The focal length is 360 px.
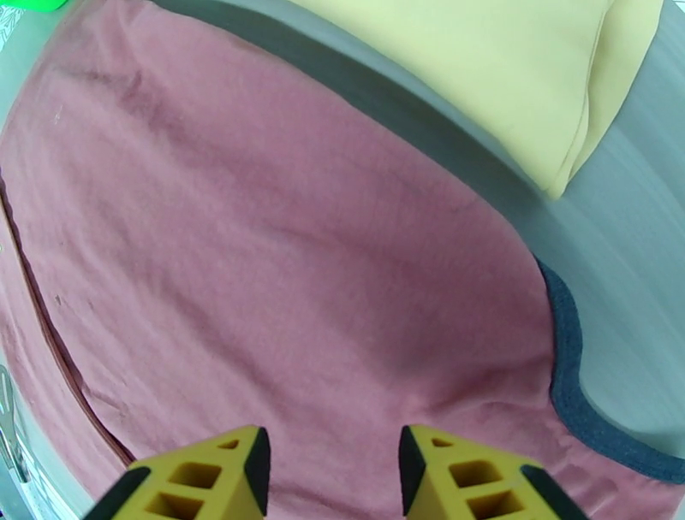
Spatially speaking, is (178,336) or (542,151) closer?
(542,151)

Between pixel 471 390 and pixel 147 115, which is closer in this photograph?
pixel 471 390

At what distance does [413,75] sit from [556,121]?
6.8 cm

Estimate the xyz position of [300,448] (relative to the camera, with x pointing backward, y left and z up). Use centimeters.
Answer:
(-15.5, 1.9, -8.8)

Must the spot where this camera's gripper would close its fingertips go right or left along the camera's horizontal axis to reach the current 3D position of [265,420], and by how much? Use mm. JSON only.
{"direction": "left", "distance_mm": 38}

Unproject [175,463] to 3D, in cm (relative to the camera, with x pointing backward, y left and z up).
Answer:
(-6.4, 3.7, -4.4)

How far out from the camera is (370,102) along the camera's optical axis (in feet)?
0.489

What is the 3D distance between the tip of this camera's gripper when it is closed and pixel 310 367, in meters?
0.065

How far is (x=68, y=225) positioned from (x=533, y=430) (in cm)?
29.4

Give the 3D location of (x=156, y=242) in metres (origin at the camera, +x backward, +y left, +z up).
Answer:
(-0.169, 0.096, 0.011)

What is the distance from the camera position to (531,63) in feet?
0.352

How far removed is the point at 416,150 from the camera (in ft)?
0.415

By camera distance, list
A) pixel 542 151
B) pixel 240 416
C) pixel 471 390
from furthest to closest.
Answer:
1. pixel 240 416
2. pixel 471 390
3. pixel 542 151

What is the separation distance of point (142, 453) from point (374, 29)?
259 millimetres

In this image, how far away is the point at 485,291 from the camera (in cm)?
12.7

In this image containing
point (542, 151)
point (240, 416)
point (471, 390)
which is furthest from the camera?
point (240, 416)

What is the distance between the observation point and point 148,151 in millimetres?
171

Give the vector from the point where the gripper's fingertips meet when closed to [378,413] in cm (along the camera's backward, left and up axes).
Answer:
(-5.8, -1.4, -1.7)

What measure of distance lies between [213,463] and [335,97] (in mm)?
133

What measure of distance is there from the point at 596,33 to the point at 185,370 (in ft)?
0.849

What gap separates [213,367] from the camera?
16.3 cm

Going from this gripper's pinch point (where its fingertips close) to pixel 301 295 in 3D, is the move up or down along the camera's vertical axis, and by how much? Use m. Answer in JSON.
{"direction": "up", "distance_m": 0.035}

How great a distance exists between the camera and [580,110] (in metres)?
0.105

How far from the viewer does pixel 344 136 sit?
5.34 inches

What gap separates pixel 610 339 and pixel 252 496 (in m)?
0.160

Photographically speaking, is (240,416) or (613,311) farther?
(240,416)

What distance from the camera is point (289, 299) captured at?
0.509ft
